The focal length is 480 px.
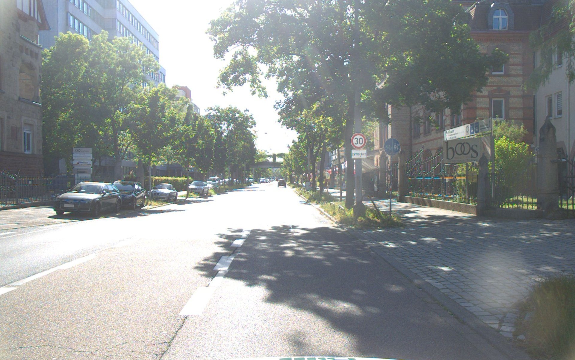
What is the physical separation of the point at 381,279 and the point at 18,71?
3174 centimetres

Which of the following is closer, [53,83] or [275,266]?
[275,266]

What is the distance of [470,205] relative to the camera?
1808 cm

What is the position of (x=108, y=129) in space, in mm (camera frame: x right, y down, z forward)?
(-19177, -4726, 50387)

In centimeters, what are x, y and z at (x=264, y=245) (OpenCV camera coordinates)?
(-67, 158, 1172)

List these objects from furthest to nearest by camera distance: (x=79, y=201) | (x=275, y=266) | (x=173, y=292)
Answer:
(x=79, y=201) → (x=275, y=266) → (x=173, y=292)

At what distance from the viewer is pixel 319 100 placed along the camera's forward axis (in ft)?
65.3

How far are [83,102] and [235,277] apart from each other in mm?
40736

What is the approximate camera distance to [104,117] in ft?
148

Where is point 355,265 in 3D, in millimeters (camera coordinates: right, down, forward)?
(1177, 1565, 9047)

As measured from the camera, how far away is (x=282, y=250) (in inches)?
430

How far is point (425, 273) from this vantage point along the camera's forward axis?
7939 millimetres

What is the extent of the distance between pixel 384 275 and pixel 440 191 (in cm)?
1495

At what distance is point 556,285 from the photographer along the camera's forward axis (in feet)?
18.1

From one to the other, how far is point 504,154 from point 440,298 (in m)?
16.5

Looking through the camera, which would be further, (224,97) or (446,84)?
(224,97)

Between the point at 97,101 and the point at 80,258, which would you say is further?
the point at 97,101

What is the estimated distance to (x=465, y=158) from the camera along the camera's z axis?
840 inches

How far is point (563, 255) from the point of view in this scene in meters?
8.64

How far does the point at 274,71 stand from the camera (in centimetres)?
2593

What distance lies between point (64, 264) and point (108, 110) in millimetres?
41945

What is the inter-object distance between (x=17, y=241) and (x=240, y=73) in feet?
45.3

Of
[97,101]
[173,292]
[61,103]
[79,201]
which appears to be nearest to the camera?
[173,292]
